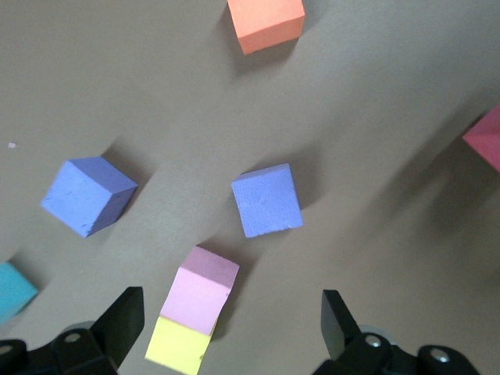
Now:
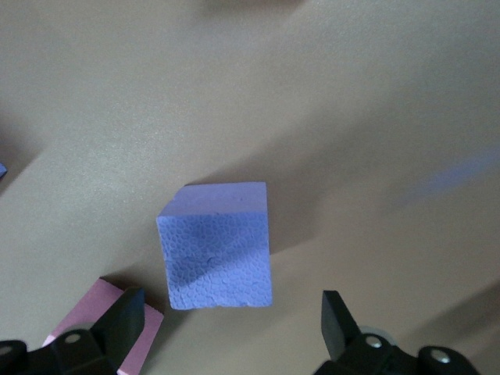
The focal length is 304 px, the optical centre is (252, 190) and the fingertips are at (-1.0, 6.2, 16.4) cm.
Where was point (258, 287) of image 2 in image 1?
[293, 214]
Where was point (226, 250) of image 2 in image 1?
[271, 194]
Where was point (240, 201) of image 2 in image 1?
[274, 169]
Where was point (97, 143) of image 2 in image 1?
[186, 159]
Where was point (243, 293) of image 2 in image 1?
[285, 219]
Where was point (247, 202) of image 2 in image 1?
[279, 168]
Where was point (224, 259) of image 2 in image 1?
[271, 200]
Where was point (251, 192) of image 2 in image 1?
[280, 166]
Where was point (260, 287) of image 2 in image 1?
[294, 214]
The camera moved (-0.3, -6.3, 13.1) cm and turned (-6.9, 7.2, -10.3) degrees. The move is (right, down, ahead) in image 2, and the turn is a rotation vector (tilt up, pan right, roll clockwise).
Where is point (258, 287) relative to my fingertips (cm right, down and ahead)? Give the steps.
Same point in image 1: (293, 214)
Lens distortion: small
Without the rotation = (293, 214) rotated by (6.9, -7.2, 10.3) degrees = (253, 181)
Parallax in y = 181 - 287 = -106 px
Pixels from centre = 181 - 190 = -9 px
Depth = (focal length * move down - pixels from centre * move ahead) / parallax = (304 * (-6.3) - (-9) * 13.1) / (-106) = (-1915.2 - (-117.9)) / (-106) = -1797.3 / (-106) = 17.0 cm
Right of the camera = (x - centre x) * depth / focal length = (258 - 252) * 17.0 / 304 = 0.3 cm
Down from the camera = (y - centre y) * depth / focal length = (287 - 190) * 17.0 / 304 = 5.4 cm
Offset = (right, down, depth) - fingertips = (0.3, 5.4, 17.0) - (-1.0, 6.2, 16.4) = (1.3, -0.8, 0.6) cm
Between the fingers? maybe
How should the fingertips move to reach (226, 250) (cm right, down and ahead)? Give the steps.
Same point in image 1: (271, 194)
Lens distortion: small
Without the rotation = (271, 194) rotated by (6.9, -7.2, 10.3) degrees = (235, 157)
Parallax in y = 157 - 250 = -93 px
Pixels from centre = 157 - 190 = -33 px
Depth = (focal length * move down - pixels from centre * move ahead) / parallax = (304 * (-6.3) - (-33) * 13.1) / (-93) = (-1915.2 - (-432.3)) / (-93) = -1482.9 / (-93) = 15.9 cm
Right of the camera = (x - centre x) * depth / focal length = (226 - 252) * 15.9 / 304 = -1.4 cm
Down from the camera = (y - centre y) * depth / focal length = (250 - 190) * 15.9 / 304 = 3.1 cm
Offset = (right, down, depth) - fingertips = (-1.4, 3.1, 15.9) - (-1.0, 6.2, 16.4) = (-0.4, -3.1, -0.5) cm
Between the fingers? no
